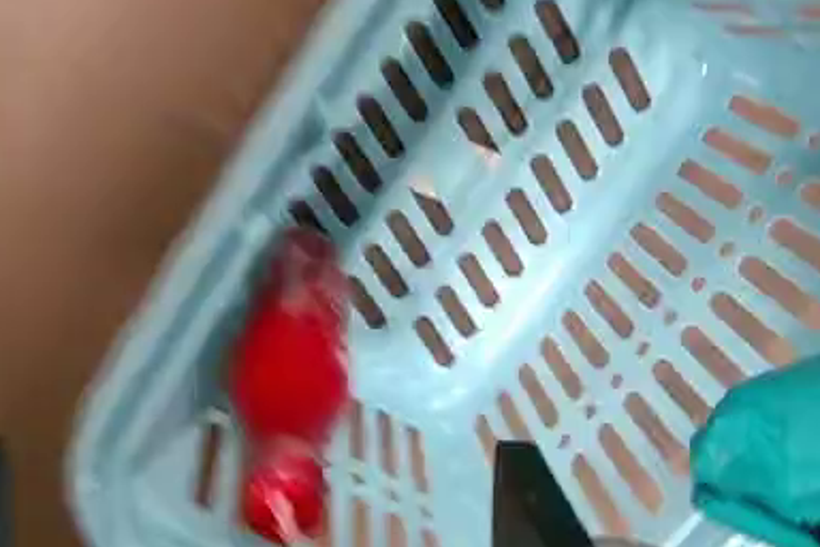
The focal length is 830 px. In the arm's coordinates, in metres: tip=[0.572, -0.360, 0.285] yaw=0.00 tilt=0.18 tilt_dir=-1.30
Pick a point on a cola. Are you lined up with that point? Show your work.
Cola: pixel (291, 368)
Where the gripper would land: (262, 248)
Gap right in the picture ~ 0.010 m
Gap up in the picture ~ -0.070 m
Picture right, in the arm's axes = (cos(yaw), sin(yaw)) = (cos(0.00), sin(0.00)) = (1.000, 0.000)
Picture up, in the arm's axes = (-sin(yaw), cos(yaw)) = (0.000, 1.000)
Move = gap right * picture right + gap up * picture up = 0.010 * (1.000, 0.000) + (-0.070) * (0.000, 1.000) = (0.010, -0.070) m
Goal = tip + move = (0.572, -0.360) + (0.010, -0.070) = (0.582, -0.430) m
Length of the move = sqrt(0.010**2 + (-0.070)**2) = 0.071 m
Lined up (within 0.02 m)? 0.071 >= 0.02, so no
